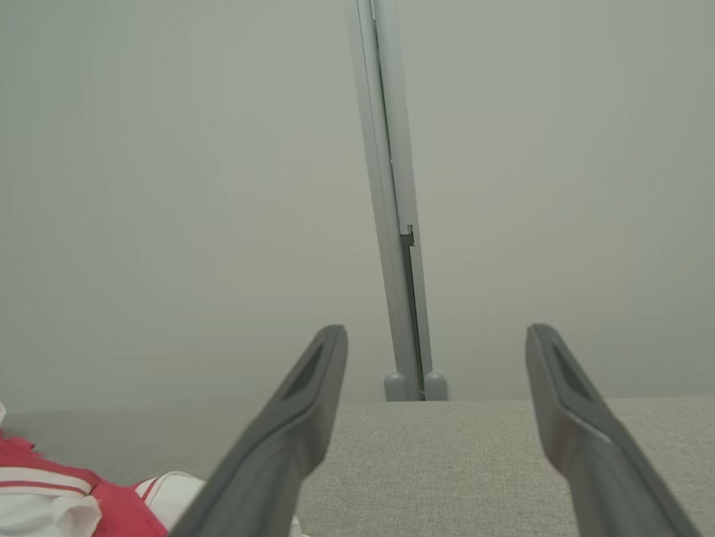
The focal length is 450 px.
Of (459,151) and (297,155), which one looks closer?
(459,151)

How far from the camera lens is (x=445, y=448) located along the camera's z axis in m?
0.36

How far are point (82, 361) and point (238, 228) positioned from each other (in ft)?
1.50

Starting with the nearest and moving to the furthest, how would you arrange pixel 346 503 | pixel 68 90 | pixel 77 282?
pixel 346 503 < pixel 68 90 < pixel 77 282

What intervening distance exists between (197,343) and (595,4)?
83.3cm

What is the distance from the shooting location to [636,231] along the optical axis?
0.60 metres

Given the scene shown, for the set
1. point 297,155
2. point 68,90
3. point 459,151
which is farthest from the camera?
point 68,90

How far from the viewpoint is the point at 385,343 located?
76.9 cm

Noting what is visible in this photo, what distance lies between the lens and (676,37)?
1.751 ft

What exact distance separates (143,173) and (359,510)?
691 mm

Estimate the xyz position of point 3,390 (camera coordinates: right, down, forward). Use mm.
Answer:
(-748, 261, 1034)

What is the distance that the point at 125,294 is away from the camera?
880 millimetres

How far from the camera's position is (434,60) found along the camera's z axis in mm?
633

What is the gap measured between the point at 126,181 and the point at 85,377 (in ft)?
1.39

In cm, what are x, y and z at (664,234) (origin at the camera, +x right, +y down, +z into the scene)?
(44.6, -5.2, 59.2)

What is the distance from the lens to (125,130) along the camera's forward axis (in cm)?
79.1

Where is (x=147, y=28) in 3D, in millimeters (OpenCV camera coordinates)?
(-310, -358, 737)

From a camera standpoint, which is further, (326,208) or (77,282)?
(77,282)

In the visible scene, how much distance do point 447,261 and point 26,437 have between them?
0.56m

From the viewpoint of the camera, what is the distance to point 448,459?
0.34m

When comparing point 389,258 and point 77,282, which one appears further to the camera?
point 77,282

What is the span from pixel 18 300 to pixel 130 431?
0.63m

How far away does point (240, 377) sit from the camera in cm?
86.5
